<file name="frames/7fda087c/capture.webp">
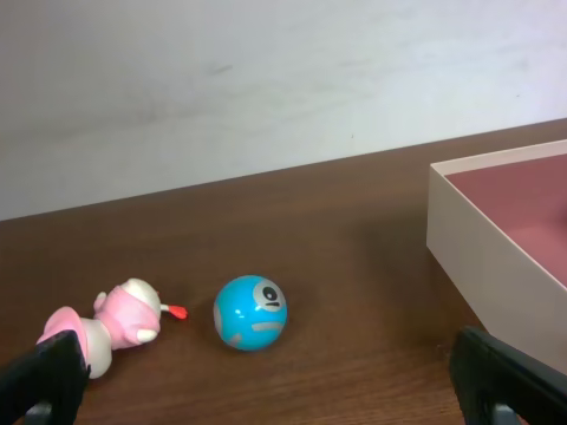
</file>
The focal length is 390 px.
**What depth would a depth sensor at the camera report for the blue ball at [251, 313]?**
Around 285 millimeters

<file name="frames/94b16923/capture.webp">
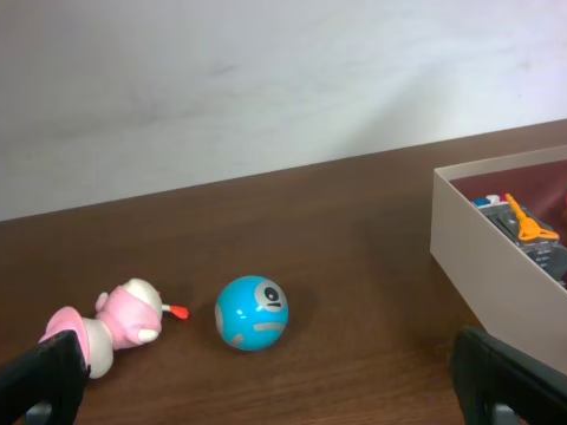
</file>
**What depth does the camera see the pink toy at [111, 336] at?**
Around 312 millimeters

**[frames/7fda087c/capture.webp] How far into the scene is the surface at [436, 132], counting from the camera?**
Around 626 millimeters

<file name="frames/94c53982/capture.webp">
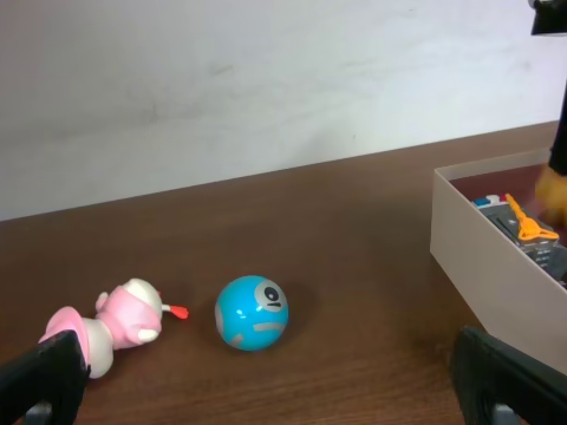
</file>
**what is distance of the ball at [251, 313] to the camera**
Around 286 millimeters

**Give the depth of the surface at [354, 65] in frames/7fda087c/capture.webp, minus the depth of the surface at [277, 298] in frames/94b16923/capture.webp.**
268 millimeters

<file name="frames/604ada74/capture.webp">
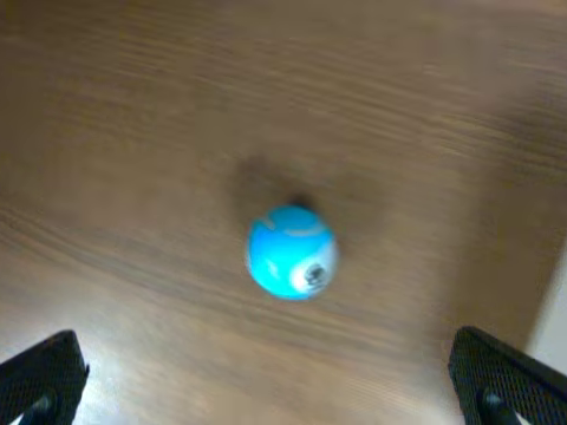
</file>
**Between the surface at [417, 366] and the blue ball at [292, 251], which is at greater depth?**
The surface at [417, 366]

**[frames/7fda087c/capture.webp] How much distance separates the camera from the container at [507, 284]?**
Around 253 millimeters

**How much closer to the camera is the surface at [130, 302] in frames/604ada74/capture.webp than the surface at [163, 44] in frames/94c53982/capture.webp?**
216 millimeters

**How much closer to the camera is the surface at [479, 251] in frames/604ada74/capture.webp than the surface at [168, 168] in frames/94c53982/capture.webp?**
341 millimeters

